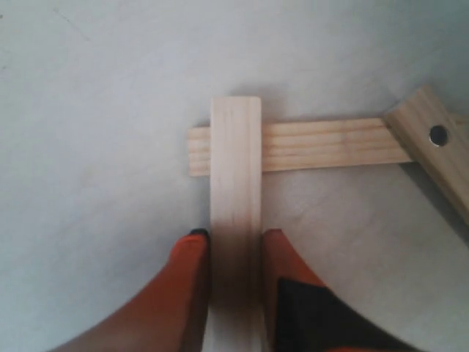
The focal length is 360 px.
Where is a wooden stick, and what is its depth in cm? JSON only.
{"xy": [235, 330], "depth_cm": 10.6}
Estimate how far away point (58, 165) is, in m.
0.13
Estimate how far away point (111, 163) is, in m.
0.13
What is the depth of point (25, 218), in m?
0.12
